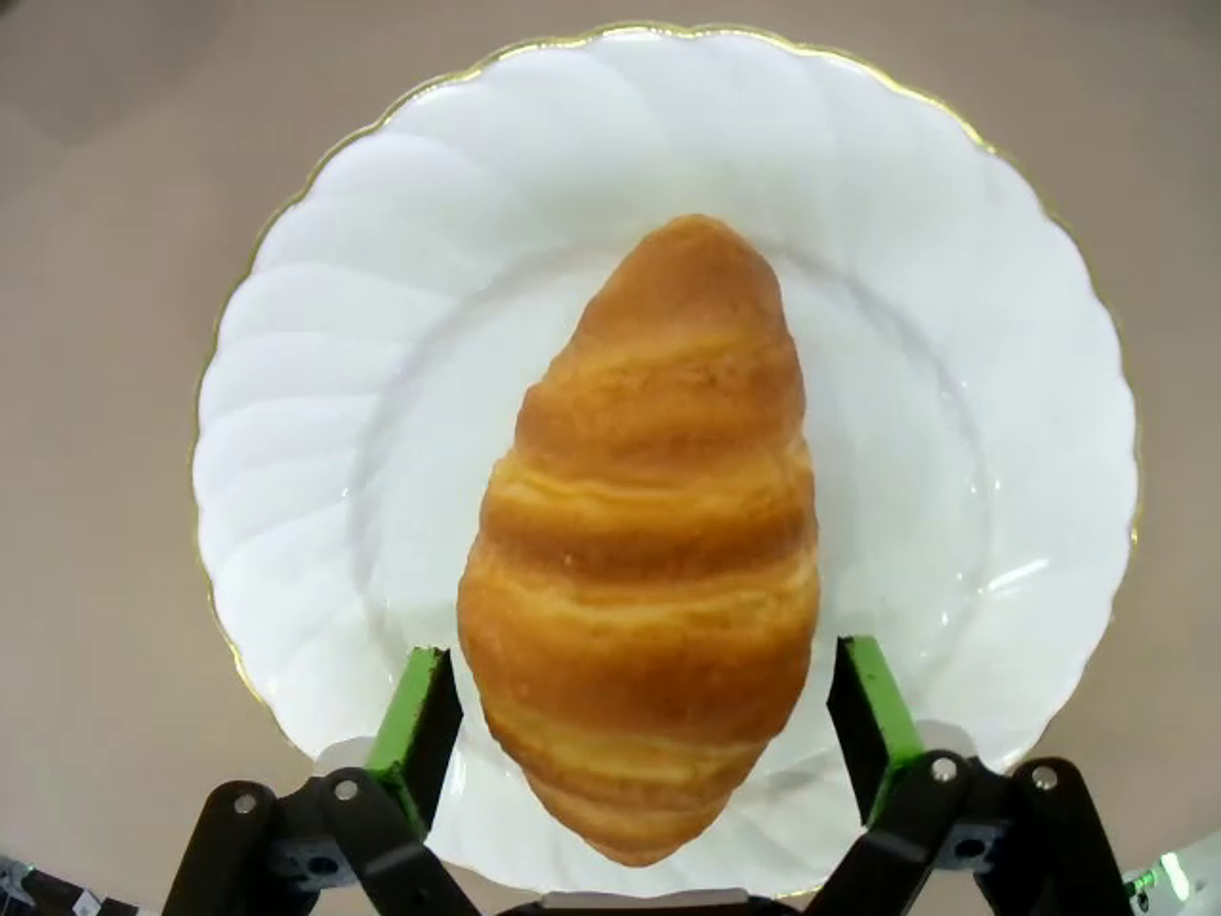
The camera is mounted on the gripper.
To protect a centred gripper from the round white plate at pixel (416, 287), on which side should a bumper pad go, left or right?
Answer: left
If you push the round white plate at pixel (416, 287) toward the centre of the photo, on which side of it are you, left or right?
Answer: left
